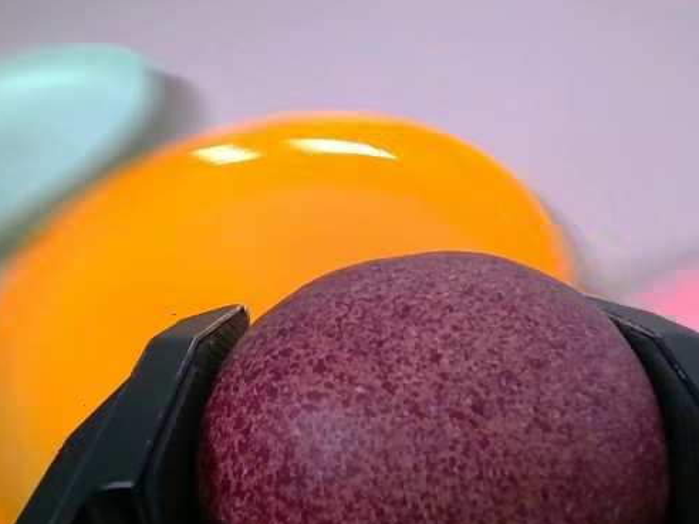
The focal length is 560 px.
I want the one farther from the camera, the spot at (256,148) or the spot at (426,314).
The spot at (256,148)
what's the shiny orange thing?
It looks like an orange plate or shallow dish.
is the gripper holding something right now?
Yes, it is.
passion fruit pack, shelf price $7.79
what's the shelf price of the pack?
The shelf price is $7.79.
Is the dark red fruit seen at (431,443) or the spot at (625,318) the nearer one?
The dark red fruit seen at (431,443)
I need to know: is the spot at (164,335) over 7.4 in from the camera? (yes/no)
No
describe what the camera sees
Black gripper fingers are holding a speckled dark purple-red round object, with an orange dish behind it and parts of a teal item and a pink item on a pale surface.
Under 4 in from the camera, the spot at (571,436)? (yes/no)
Yes
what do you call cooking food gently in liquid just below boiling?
Simmering
